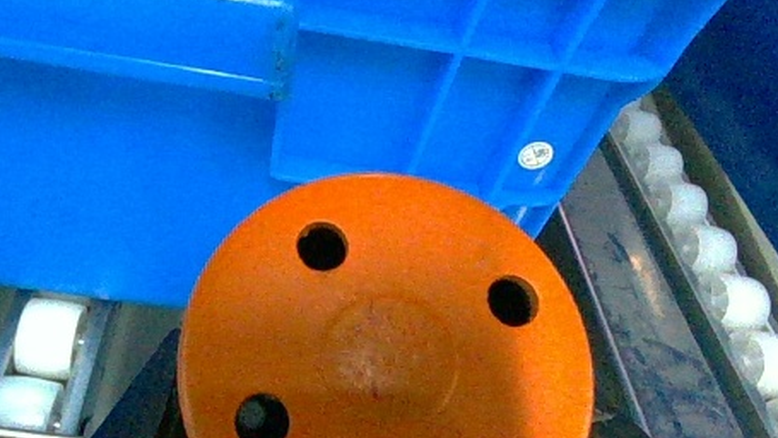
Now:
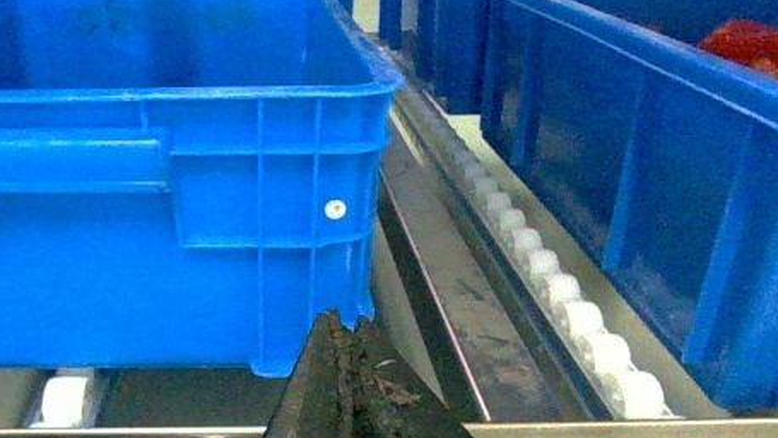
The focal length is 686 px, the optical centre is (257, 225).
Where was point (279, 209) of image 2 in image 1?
[453, 146]
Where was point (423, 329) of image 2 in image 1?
hidden
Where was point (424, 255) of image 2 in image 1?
hidden
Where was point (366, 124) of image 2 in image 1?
[651, 31]
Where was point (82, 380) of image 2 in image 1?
[74, 311]
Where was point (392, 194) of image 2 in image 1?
hidden
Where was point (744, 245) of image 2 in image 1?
out of view
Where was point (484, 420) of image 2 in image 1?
out of view
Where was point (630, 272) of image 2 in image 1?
out of view
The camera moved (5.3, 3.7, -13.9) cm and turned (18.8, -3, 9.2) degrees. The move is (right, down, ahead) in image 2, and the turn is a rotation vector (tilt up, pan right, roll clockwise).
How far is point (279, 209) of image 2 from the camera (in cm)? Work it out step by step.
In image 1: (453, 146)
Lens distortion: small
With the camera's turn undone = (453, 146) rotated by (-18.8, 3, -9.2) degrees = (497, 339)
Disparity in x = 497 - 279 = 218 px
Pixels from centre = 497 - 257 = 240 px
Depth = (focal length * move right - pixels from centre * move ahead) / disparity = (686 * 5.3 - 240 * (-13.9)) / 218 = (3635.8 - (-3336)) / 218 = 6971.8 / 218 = 32.0 cm
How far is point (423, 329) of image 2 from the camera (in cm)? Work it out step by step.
In image 1: hidden, so can't triangulate
Estimated depth ~ 42.9 cm
